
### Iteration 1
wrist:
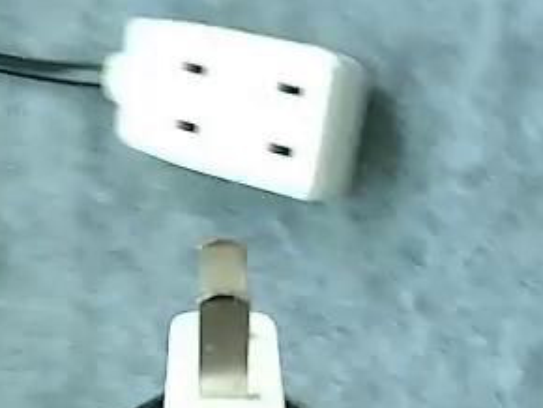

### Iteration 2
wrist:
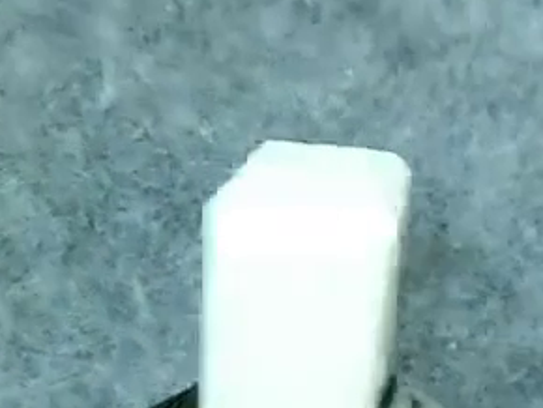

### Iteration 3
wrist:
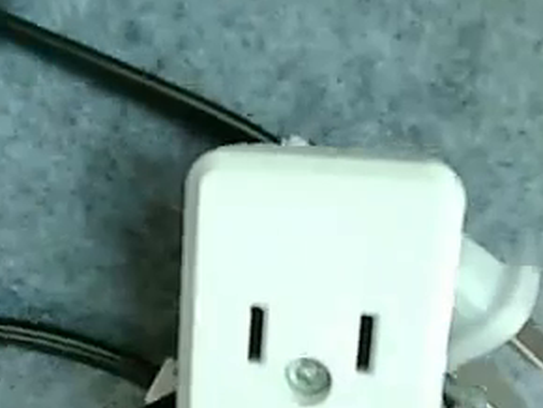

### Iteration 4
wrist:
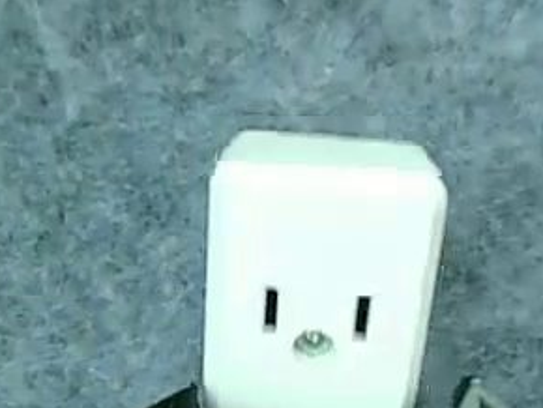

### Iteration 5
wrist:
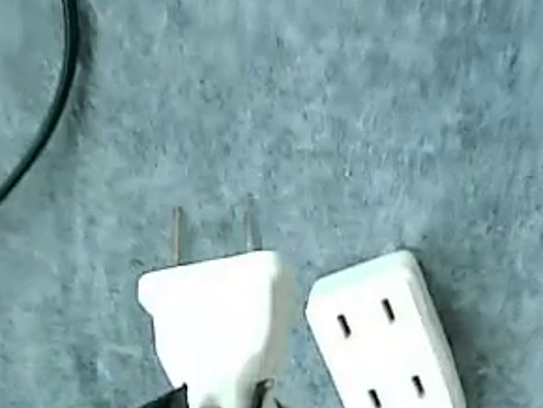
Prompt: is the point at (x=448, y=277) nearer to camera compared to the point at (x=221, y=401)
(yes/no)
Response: no

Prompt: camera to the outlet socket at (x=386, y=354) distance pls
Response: 212 mm

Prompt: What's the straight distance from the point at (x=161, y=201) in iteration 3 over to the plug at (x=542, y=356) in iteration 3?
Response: 59 mm

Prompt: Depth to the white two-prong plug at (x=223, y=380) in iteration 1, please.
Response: 111 mm

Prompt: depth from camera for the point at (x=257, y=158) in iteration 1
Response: 180 mm

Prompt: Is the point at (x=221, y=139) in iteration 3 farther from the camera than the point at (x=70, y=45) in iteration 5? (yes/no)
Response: no

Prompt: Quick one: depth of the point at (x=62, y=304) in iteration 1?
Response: 225 mm

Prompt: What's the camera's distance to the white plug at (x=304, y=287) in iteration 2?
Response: 101 mm

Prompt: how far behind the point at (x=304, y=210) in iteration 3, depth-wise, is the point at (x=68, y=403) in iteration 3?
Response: 26 mm

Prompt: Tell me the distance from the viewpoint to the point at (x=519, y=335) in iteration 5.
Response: 227 mm

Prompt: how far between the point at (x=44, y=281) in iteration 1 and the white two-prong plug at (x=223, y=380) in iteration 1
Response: 128 mm

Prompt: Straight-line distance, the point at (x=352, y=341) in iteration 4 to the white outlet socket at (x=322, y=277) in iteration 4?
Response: 10 mm

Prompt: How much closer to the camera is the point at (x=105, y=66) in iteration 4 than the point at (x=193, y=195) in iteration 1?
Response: 90 mm

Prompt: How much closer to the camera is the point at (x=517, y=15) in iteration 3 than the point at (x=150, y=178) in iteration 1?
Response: 104 mm

